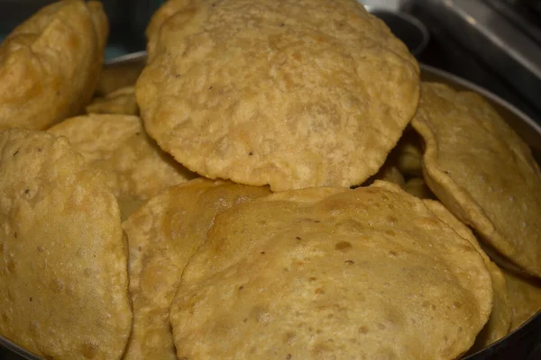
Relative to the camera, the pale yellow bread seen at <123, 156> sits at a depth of 50.9 cm.
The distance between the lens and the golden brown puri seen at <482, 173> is 47.8 cm.
